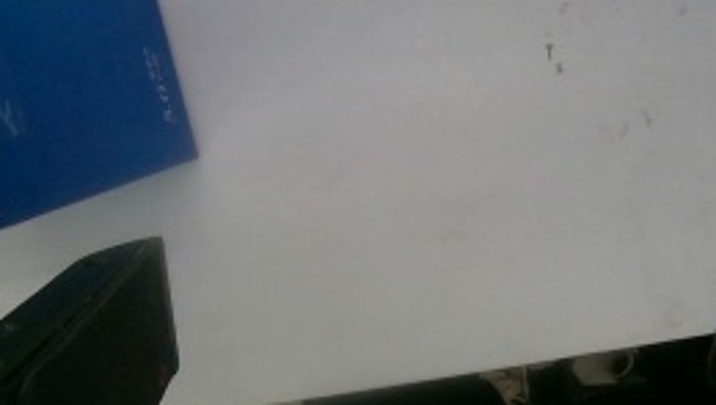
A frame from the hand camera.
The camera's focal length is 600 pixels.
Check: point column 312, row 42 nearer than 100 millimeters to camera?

nope

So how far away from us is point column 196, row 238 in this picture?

roughly 31.3 centimeters

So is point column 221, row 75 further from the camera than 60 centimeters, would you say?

nope

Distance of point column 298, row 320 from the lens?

roughly 32.0 centimeters

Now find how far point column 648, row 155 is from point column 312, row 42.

roughly 17.8 centimeters

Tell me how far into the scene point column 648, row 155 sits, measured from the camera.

roughly 29.9 centimeters

